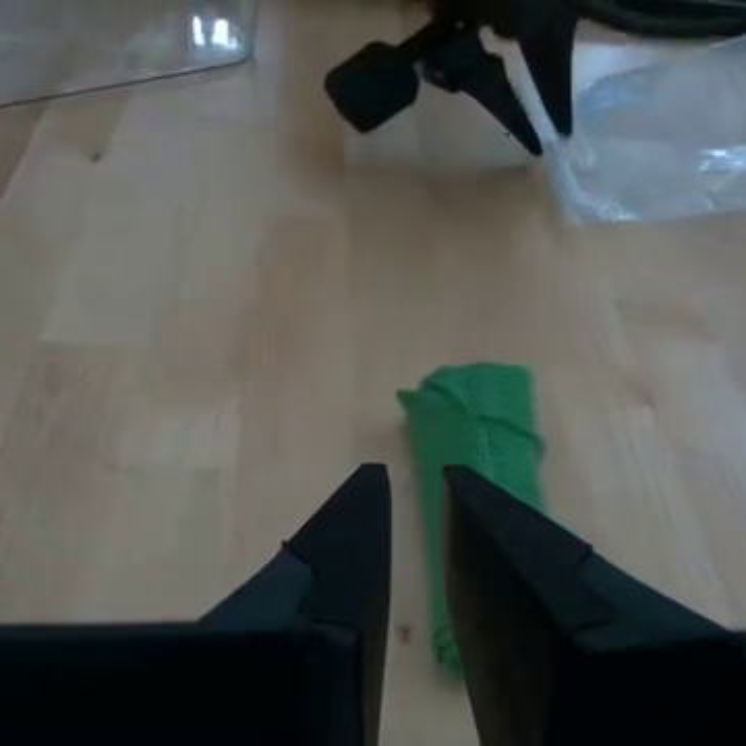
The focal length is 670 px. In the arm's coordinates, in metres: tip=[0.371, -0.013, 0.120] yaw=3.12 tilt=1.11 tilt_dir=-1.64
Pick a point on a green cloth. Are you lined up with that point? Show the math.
Green cloth: at (471, 403)
Where the gripper would land, going straight down: (343, 713)
Offset right in the picture: about 0.036 m
Offset up in the picture: about 0.083 m
Picture right, in the arm's axes = (cos(yaw), sin(yaw)) = (cos(3.12), sin(3.12)) = (-1.000, 0.022)
Picture up, in the arm's axes = (-sin(yaw), cos(yaw)) = (-0.022, -1.000)
Move = offset right * picture right + offset up * picture up = 0.036 * (-1.000, 0.022) + 0.083 * (-0.022, -1.000) = (-0.038, -0.082) m
Goal = tip + move = (0.371, -0.013) + (-0.038, -0.082) = (0.333, -0.095) m
Length of the move = sqrt((-0.038)^2 + (-0.082)^2) = 0.090 m
Lined up (within 0.02 m)? 0.090 >= 0.02, so no
